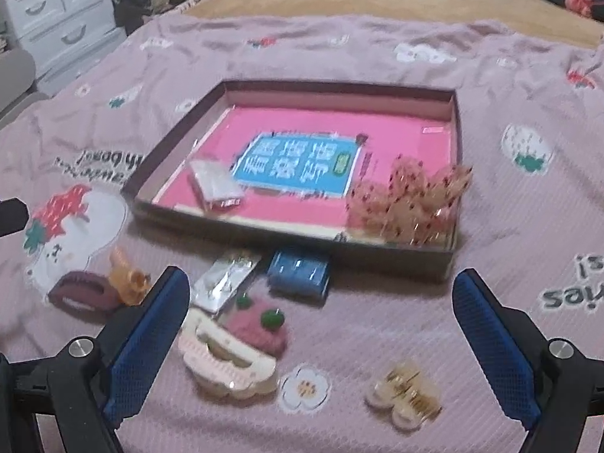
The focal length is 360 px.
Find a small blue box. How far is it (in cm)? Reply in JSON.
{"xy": [295, 272], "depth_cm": 25.7}
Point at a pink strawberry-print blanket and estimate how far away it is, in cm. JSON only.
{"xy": [594, 221], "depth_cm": 26.0}
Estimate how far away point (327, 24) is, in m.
0.658
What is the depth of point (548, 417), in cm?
4.7
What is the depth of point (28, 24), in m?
1.000
